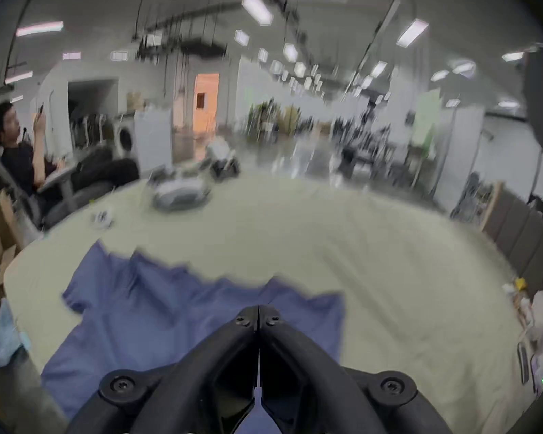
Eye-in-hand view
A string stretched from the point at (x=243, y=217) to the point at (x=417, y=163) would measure 445.9 cm.
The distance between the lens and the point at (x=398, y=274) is 39.1 cm.
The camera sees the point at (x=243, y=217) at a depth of 53.2 cm.
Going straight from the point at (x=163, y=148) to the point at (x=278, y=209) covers 222.5 cm.
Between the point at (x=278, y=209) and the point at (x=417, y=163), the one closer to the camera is the point at (x=278, y=209).
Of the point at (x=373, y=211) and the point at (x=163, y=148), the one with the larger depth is the point at (x=163, y=148).
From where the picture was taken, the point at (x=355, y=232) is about 53.3 cm away.
